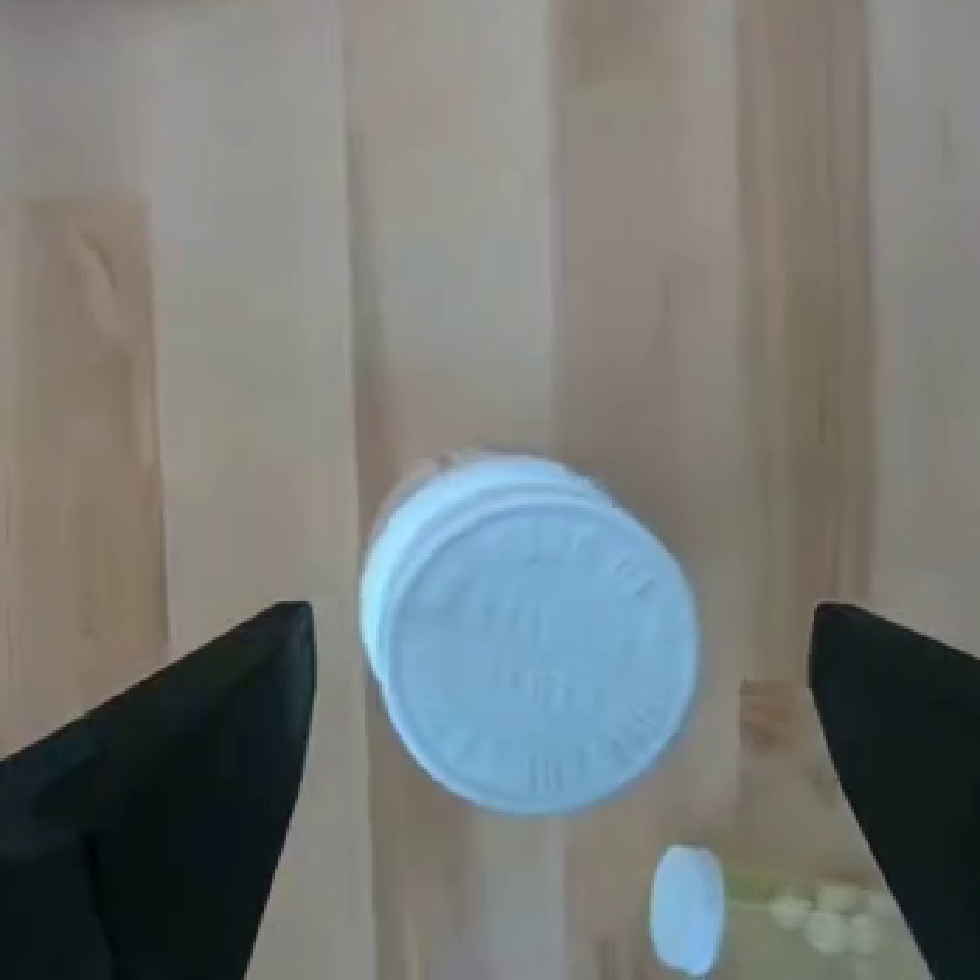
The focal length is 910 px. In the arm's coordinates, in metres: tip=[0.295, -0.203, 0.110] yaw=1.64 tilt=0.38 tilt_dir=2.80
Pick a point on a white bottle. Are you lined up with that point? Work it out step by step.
White bottle: at (529, 630)
Where the gripper would land: (541, 621)
Error right in the image ≈ -0.002 m
Error up in the image ≈ -0.002 m
Image right, in the arm's axes = (cos(yaw), sin(yaw)) = (cos(1.64), sin(1.64)) = (-0.069, 0.998)
Image up, in the arm's axes = (-sin(yaw), cos(yaw)) = (-0.998, -0.069)
Move = error right × image right + error up × image up = -0.002 × (-0.069, 0.998) + (-0.002) × (-0.998, -0.069) = (0.002, -0.002) m
New position = tip + move = (0.295, -0.203) + (0.002, -0.002) = (0.297, -0.205) m
Distance to move = √(0.002² + (-0.002)²) = 0.003 m
Lined up (within 0.02 m)? 0.003 < 0.02, so yes
